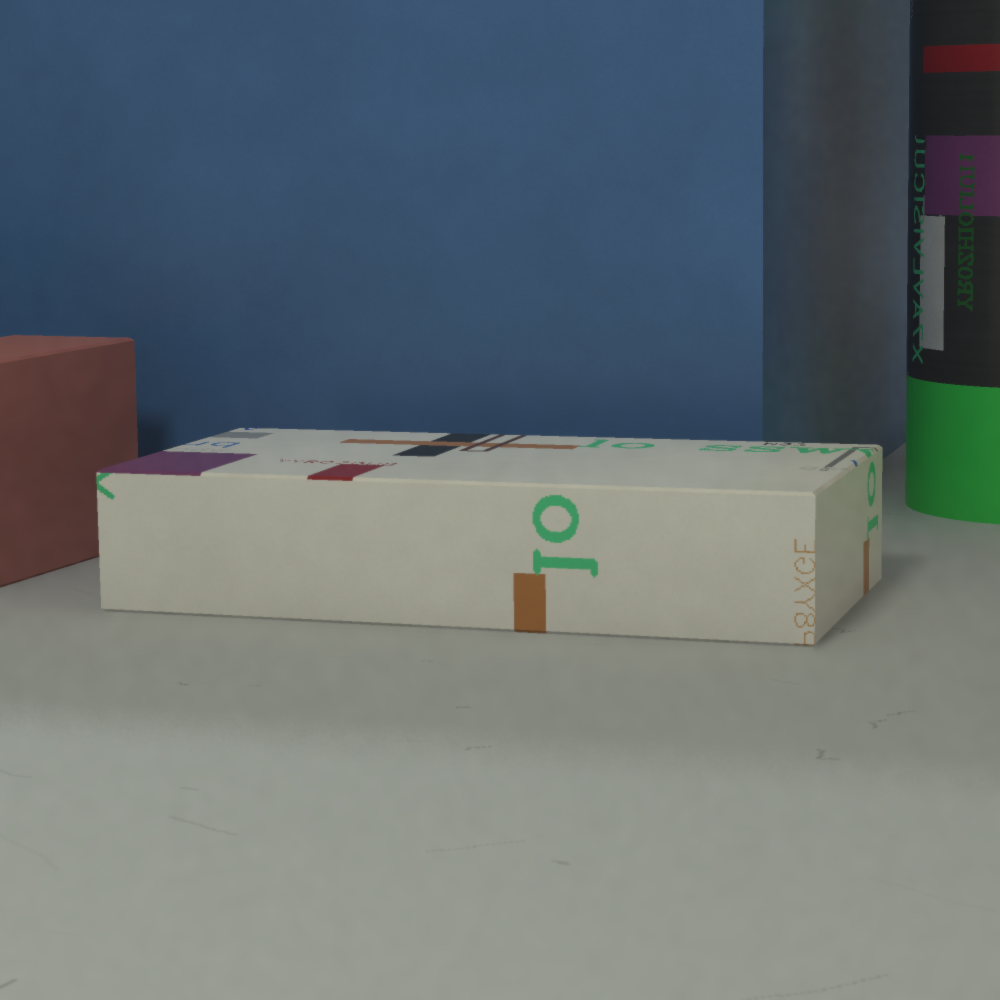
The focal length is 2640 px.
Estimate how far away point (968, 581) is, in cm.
68.0
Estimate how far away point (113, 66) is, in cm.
77.1
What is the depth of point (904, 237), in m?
0.943
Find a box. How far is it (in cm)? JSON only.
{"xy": [498, 533], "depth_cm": 61.9}
